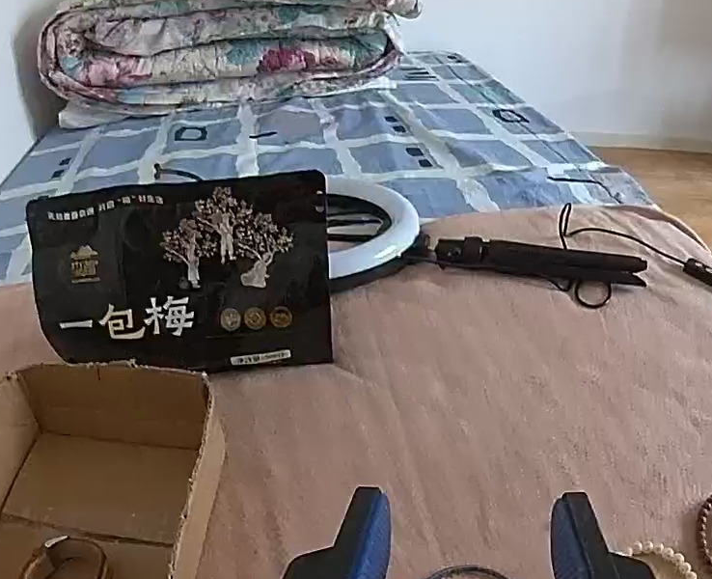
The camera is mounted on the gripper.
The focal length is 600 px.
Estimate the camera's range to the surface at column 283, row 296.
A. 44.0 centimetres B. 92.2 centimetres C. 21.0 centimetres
A
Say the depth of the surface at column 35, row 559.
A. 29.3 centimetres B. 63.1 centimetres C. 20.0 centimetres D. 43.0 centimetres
A
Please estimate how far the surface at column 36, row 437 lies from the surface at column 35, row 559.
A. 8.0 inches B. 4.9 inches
B
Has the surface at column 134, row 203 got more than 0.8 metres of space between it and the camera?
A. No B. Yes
A
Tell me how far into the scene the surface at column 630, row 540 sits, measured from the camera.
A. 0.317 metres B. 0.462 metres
A
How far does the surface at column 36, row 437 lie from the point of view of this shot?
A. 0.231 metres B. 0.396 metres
B
